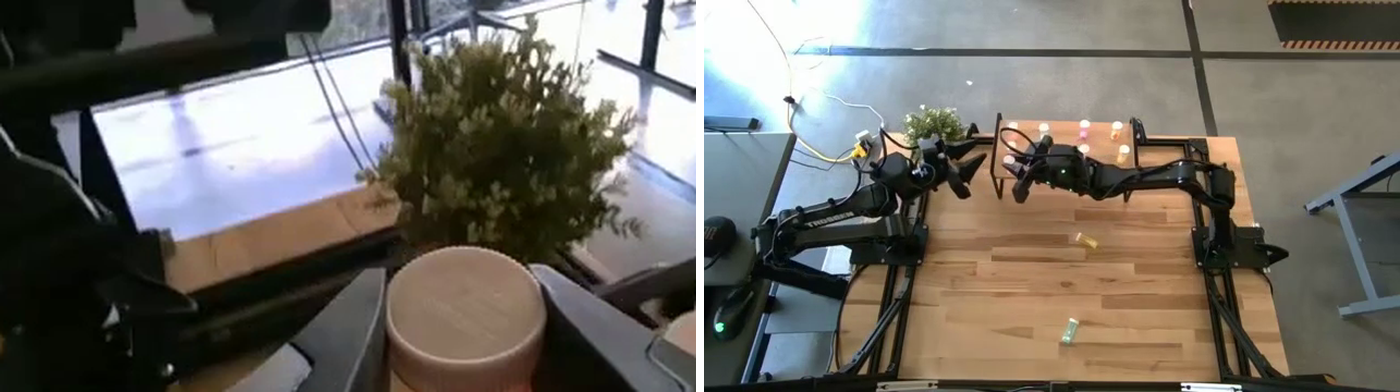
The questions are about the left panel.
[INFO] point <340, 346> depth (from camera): 0.074 metres.
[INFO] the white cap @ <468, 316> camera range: 0.089 metres.
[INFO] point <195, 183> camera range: 2.517 metres.
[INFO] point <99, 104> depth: 0.720 metres.
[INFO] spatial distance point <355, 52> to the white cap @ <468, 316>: 3.462 metres.
